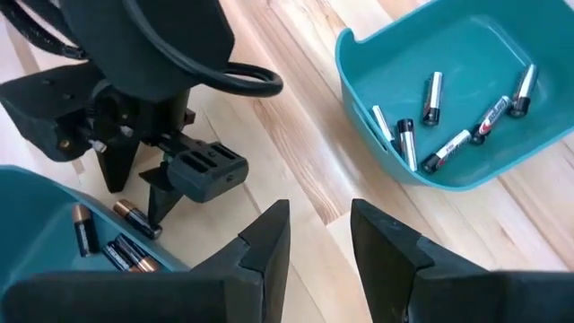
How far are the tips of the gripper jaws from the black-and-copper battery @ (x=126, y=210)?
Roughly 23.7 centimeters

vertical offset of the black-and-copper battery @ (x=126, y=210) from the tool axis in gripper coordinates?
8.3 centimeters down

